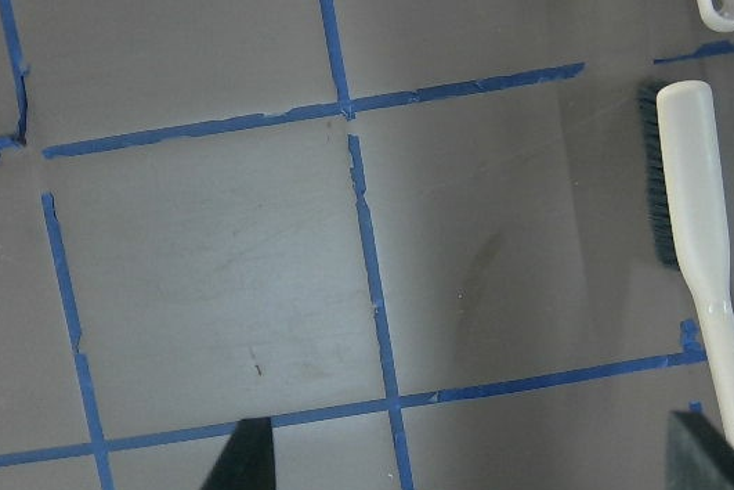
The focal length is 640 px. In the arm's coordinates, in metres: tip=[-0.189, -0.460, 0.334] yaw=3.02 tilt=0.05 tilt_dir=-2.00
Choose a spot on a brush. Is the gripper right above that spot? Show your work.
Brush: at (686, 198)
Spot straight below the gripper: (428, 248)
Error right in the picture ~ 0.177 m
Error up in the picture ~ 0.040 m
Picture right, in the arm's axes = (cos(yaw), sin(yaw)) = (cos(3.02), sin(3.02)) = (-0.993, 0.121)
Picture up, in the arm's axes = (-sin(yaw), cos(yaw)) = (-0.121, -0.993)
Move = error right * picture right + error up * picture up = 0.177 * (-0.993, 0.121) + 0.040 * (-0.121, -0.993) = (-0.181, -0.018) m
New position = tip + move = (-0.189, -0.460) + (-0.181, -0.018) = (-0.370, -0.478) m
Length of the move = sqrt((-0.181)**2 + (-0.018)**2) = 0.182 m
Lined up (within 0.02 m)? 0.182 >= 0.02, so no
